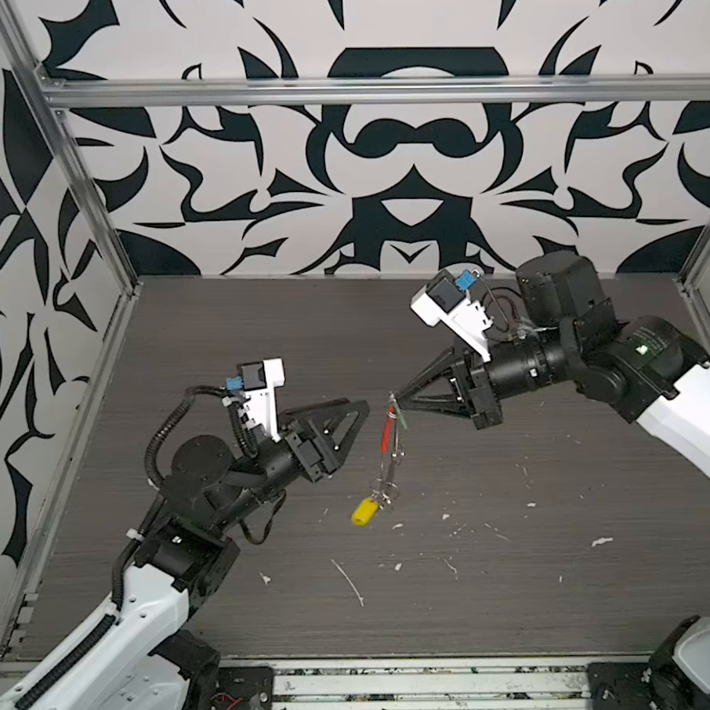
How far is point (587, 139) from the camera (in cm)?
104.3
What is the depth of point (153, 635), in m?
0.537
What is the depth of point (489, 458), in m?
0.969
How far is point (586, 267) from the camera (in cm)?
52.1
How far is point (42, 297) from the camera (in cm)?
98.6
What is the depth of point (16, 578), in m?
0.896
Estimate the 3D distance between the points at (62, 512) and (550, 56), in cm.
104.7
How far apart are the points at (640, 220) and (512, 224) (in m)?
0.254
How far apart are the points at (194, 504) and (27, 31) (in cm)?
79.2
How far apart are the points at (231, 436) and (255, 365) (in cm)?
8.1
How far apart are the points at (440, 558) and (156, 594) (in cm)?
44.6
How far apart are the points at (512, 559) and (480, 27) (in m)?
0.794
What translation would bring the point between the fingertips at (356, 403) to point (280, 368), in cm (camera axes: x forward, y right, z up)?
-5.2, -8.1, 4.5
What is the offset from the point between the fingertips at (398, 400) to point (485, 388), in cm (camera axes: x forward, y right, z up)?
-7.0, 7.9, 1.9
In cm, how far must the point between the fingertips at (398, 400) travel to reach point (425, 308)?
11.2
